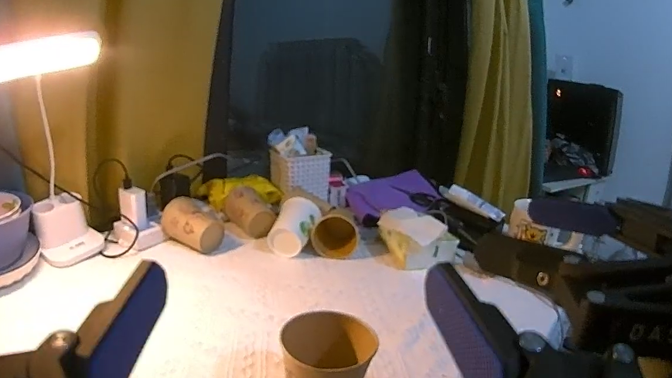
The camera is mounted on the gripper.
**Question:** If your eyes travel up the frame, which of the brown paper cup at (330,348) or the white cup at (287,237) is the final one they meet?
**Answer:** The white cup

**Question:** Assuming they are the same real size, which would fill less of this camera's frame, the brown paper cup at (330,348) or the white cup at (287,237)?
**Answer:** The white cup

